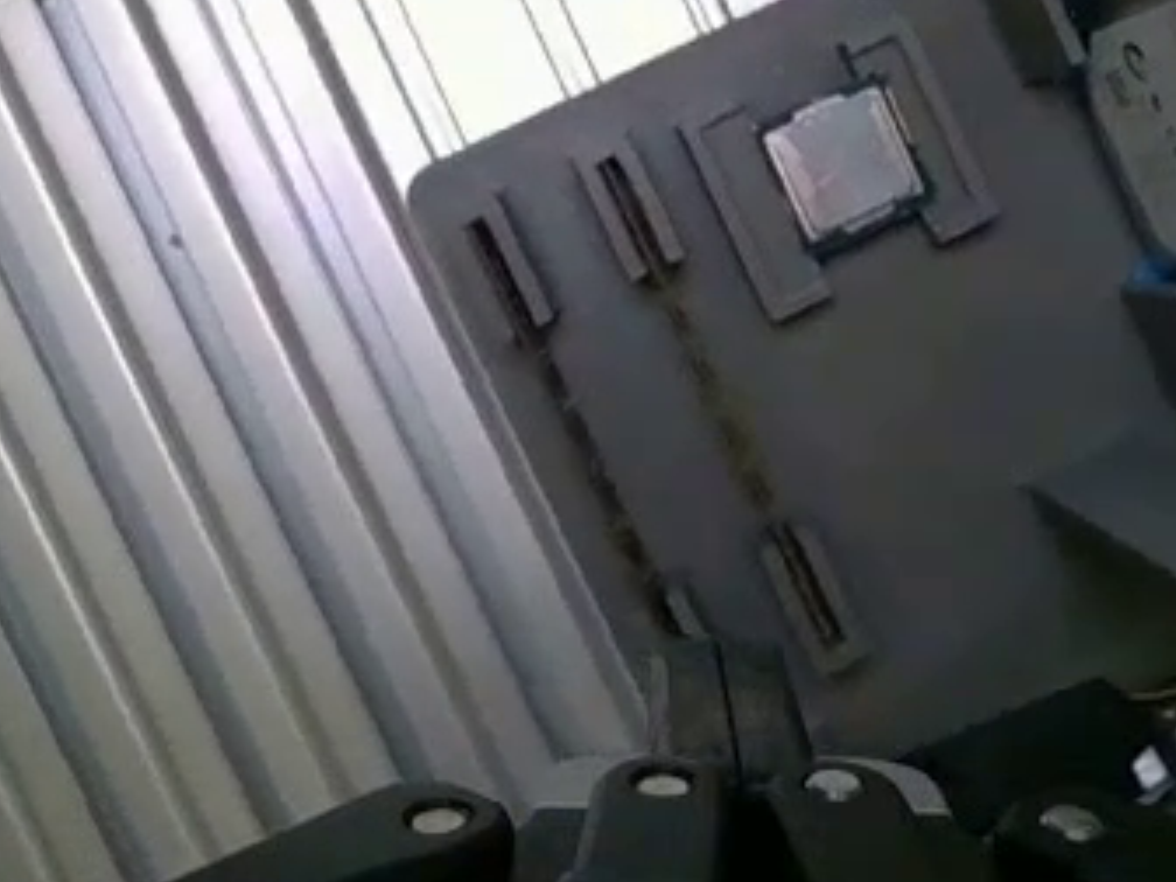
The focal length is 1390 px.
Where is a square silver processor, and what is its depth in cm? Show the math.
Location: (845, 169)
Endpoints: (818, 103), (873, 224)
Size in the image = √((873 - 818)² + (224 - 103)²) = 133 px
True size ≈ 3.4 cm
Distance from the camera = focal length · true size / size in the image = 1390 · 3.4 / 133 = 35.5 cm
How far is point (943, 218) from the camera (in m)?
0.356
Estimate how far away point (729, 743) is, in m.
0.130
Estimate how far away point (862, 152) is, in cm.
35.1
